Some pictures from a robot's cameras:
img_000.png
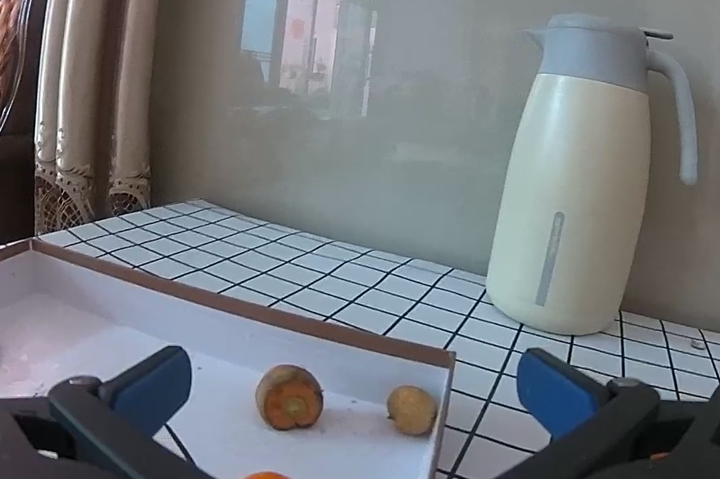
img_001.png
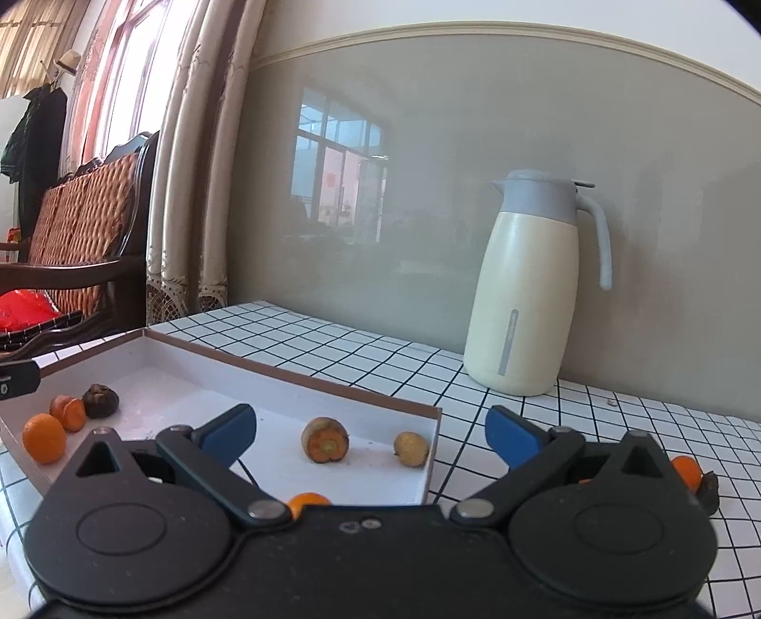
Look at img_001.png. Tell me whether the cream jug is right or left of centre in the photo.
right

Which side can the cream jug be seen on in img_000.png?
right

